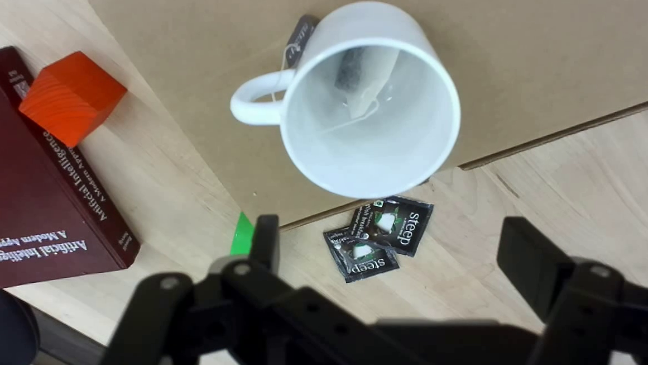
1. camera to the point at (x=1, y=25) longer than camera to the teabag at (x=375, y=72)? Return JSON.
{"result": true}
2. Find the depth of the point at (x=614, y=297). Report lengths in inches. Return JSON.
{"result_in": 4.2}
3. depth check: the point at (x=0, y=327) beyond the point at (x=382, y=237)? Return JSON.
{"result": true}
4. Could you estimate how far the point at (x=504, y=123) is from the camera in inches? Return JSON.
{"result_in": 10.9}
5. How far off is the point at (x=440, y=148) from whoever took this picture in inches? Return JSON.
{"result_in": 7.6}
